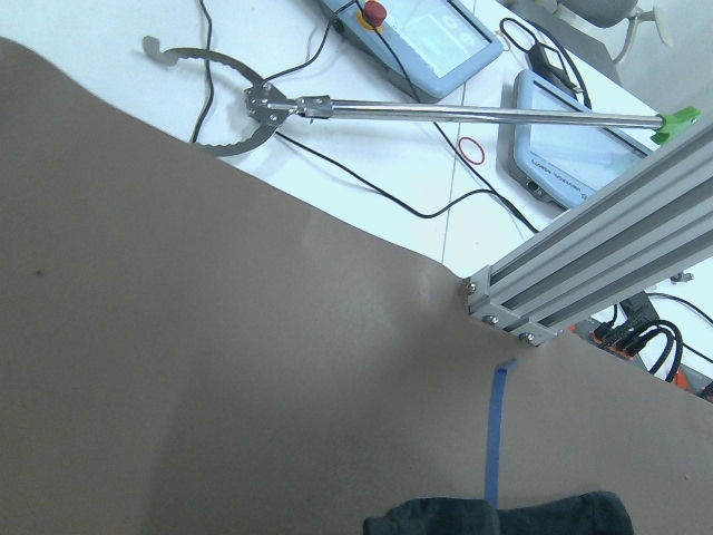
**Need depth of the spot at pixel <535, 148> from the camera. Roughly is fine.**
68cm.

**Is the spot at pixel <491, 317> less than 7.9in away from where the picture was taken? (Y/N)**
N.

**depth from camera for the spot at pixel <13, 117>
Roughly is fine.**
28cm.

